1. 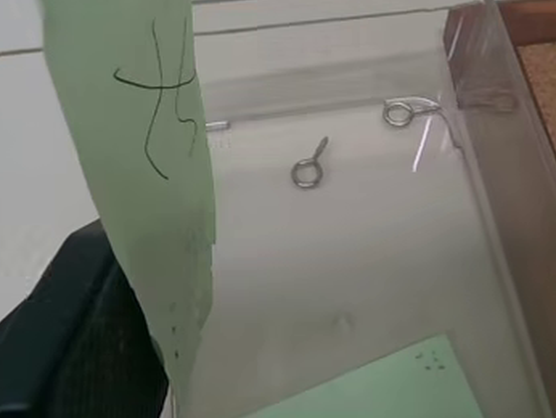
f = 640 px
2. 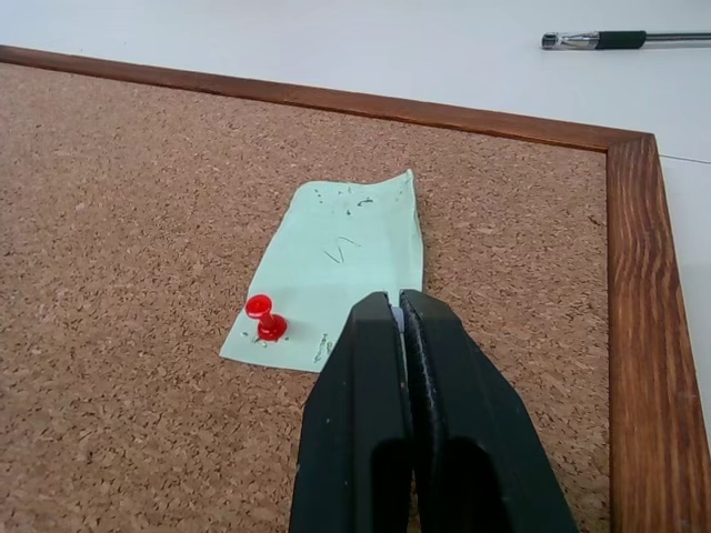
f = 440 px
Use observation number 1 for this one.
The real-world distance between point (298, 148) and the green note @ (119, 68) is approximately 133 mm.
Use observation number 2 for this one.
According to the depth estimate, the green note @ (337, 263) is 129 mm from the camera.
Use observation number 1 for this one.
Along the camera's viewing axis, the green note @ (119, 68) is 69 mm out.
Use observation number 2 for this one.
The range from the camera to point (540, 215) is 143 mm.
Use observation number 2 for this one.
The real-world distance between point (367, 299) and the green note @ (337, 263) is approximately 39 mm.
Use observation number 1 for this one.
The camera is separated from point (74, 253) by 76 mm.
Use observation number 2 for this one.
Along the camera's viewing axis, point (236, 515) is 84 mm out.
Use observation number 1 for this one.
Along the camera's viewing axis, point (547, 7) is 204 mm out.
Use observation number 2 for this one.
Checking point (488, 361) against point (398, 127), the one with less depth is point (488, 361).
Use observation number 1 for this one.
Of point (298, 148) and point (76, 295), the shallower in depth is point (76, 295).
